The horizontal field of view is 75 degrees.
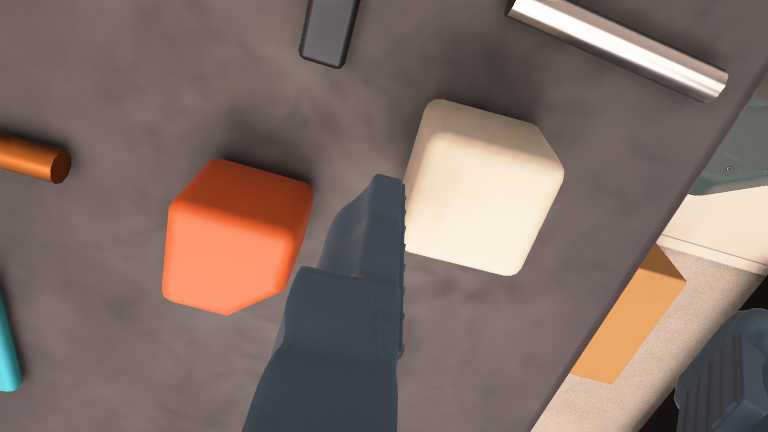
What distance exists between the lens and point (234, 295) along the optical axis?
20.3 cm

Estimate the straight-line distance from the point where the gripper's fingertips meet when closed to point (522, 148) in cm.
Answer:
5.8

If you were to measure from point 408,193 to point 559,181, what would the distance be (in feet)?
0.176

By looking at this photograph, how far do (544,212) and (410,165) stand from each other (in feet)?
0.189

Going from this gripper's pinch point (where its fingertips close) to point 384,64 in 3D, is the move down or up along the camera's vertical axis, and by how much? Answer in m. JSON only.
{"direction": "up", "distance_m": 0.065}

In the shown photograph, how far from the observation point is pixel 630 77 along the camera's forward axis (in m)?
0.201

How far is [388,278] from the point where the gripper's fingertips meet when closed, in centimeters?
5.2

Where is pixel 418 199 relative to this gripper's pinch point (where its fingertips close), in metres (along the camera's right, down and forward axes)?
(0.010, -0.009, 0.027)

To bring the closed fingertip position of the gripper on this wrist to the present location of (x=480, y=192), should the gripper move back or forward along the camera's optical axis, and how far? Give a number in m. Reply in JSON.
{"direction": "forward", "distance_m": 0.024}

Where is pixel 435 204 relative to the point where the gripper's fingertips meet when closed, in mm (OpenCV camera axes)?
(16, -8, 27)

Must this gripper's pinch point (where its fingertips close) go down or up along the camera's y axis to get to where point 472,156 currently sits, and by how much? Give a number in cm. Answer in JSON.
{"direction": "up", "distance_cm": 2.4}

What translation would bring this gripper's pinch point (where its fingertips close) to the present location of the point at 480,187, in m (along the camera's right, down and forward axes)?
(0.031, -0.013, 0.023)

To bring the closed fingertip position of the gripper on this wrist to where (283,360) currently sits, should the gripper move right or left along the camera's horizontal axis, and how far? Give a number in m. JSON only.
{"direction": "left", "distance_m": 0.017}

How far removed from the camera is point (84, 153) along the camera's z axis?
0.231 meters

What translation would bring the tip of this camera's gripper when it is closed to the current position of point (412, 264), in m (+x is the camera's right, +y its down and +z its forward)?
(0.012, 0.021, 0.100)

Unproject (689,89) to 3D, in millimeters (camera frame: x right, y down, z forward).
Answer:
(116, -48, 190)

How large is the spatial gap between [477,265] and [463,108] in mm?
62

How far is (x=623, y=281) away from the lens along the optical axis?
0.249 metres

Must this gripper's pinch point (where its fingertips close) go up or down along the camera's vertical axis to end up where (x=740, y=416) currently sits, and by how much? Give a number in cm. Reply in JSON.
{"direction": "down", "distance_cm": 3.8}

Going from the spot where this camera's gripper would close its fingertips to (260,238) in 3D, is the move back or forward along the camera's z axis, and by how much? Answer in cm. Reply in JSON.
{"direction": "forward", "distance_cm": 3.8}
